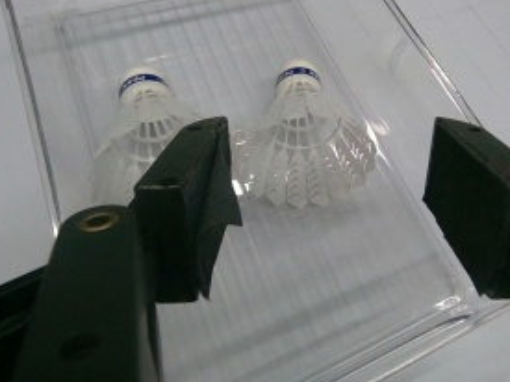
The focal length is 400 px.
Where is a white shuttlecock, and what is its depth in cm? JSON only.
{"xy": [305, 158], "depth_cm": 22.1}
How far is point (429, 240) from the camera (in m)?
0.219
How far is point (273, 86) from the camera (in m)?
0.248
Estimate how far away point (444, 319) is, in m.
0.201
